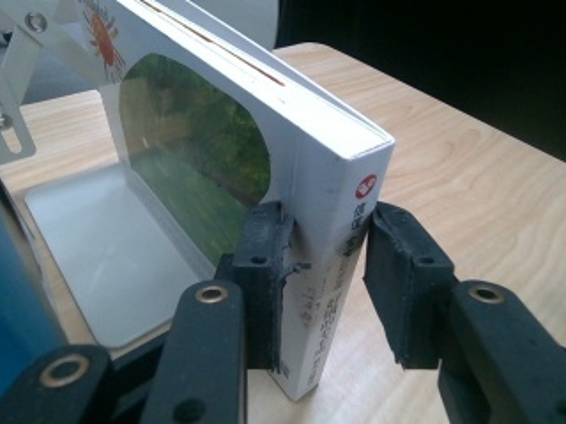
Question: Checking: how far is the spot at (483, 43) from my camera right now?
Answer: Depth: 30.8 in.

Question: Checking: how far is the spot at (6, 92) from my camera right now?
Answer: Depth: 8.2 in.

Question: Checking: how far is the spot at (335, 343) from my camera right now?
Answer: Depth: 7.5 in.

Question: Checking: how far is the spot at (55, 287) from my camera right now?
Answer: Depth: 7.8 in.

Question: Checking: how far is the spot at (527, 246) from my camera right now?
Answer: Depth: 10.1 in.

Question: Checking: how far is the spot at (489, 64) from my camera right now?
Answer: Depth: 30.8 in.

